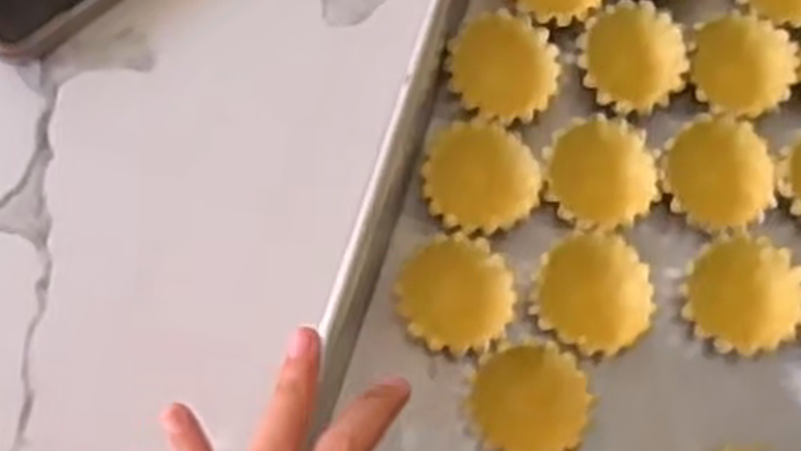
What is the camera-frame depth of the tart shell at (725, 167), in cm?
44.8
